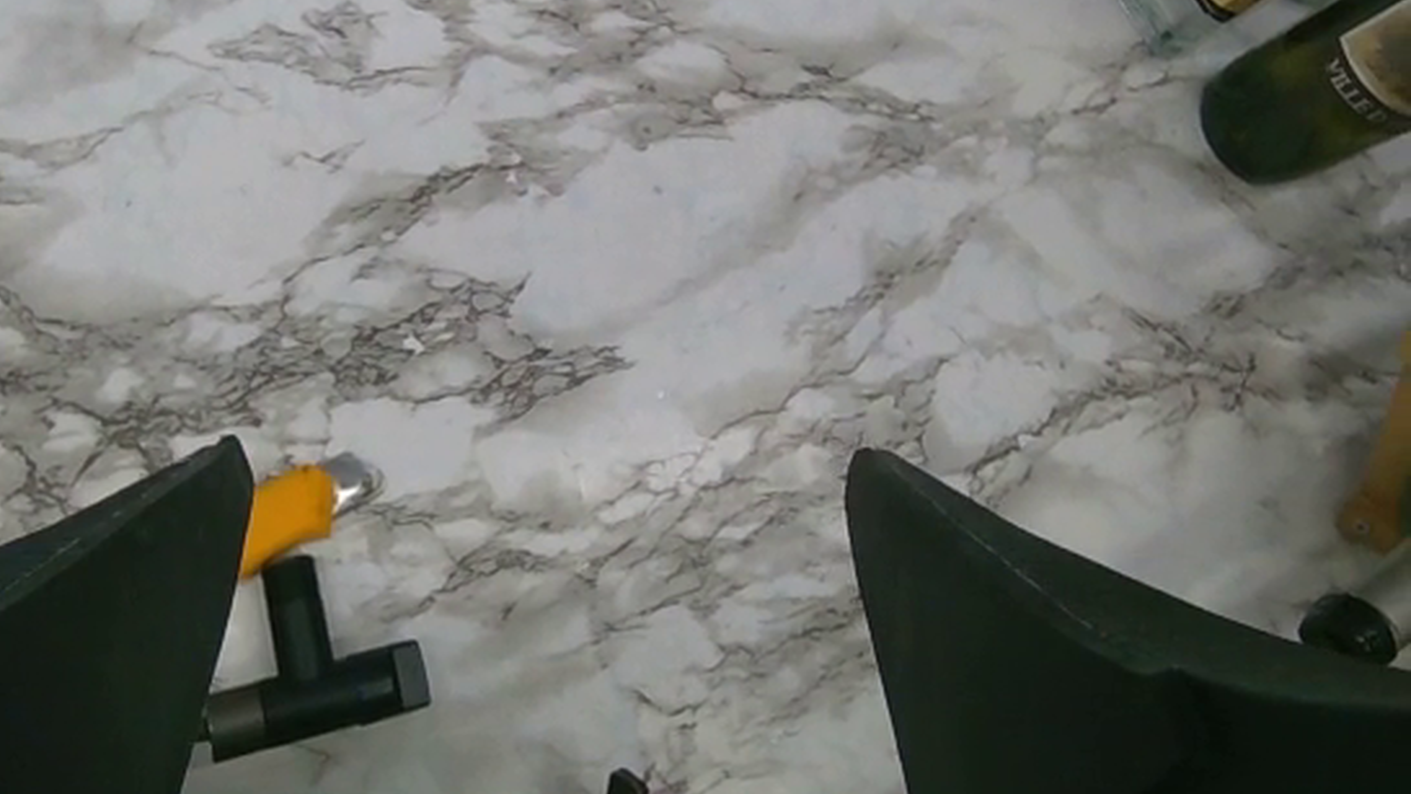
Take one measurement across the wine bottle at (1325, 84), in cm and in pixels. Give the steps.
Real size: about 6.6 cm
Edges: (1295, 29), (1361, 149)
Apparent size = sqrt((1361 - 1295)^2 + (149 - 29)^2) = 137 px
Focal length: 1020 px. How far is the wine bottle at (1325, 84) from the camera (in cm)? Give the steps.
Depth = focal length * real size / apparent size = 1020 * 6.6 / 137 = 49.1 cm
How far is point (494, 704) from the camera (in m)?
0.39
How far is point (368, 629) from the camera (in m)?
0.38
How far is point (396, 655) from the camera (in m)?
0.36
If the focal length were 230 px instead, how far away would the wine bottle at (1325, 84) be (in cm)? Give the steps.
Depth = focal length * real size / apparent size = 230 * 6.6 / 137 = 11.1 cm
